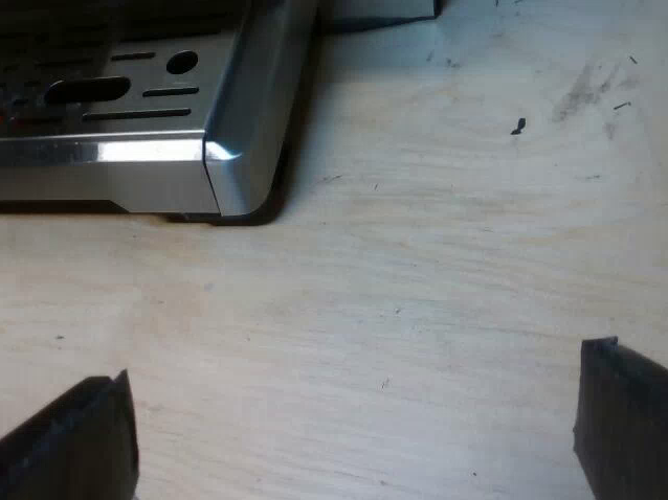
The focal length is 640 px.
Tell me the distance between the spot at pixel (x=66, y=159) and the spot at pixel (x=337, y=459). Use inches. 9 inches
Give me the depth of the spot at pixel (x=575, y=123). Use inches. 14 inches
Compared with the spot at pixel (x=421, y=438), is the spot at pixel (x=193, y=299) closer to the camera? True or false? False
